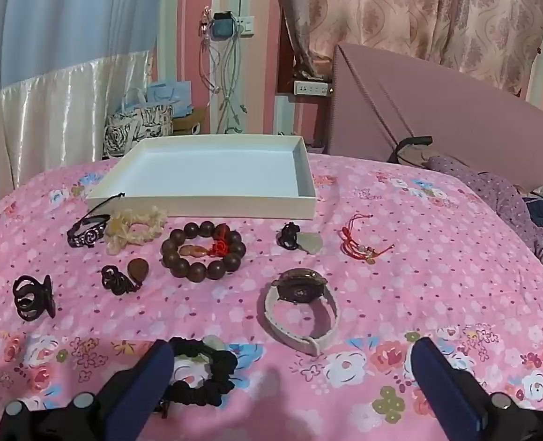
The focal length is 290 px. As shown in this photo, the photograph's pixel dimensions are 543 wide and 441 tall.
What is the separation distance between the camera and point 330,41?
3.468ft

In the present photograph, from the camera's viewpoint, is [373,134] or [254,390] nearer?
[254,390]

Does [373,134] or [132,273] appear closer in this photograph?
[132,273]

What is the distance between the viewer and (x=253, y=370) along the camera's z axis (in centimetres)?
20.2

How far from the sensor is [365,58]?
1023 mm

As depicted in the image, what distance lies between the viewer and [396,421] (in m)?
0.16

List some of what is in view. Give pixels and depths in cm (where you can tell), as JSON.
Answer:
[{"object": "wooden bead bracelet", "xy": [202, 250]}, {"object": "watch", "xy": [301, 311], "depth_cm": 25.5}, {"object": "black braided bracelet", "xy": [86, 231]}, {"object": "black scrunchie", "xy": [204, 377], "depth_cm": 19.6}, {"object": "red string charm", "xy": [355, 247]}, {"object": "empty white tray", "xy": [304, 168]}]

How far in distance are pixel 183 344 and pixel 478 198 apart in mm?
583

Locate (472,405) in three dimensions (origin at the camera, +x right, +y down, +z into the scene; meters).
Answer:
(0.056, 0.050, 0.053)

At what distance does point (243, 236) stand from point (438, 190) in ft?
1.24

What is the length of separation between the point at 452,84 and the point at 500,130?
388mm

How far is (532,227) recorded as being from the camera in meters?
0.73

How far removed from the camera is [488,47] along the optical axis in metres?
0.95

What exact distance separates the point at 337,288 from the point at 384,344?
0.08 meters

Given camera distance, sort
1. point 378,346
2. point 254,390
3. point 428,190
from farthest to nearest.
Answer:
point 428,190 > point 378,346 > point 254,390

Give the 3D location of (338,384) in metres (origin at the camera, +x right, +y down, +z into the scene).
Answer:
(0.050, 0.125, 0.192)

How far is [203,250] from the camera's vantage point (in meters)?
0.32

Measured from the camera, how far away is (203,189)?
0.44m
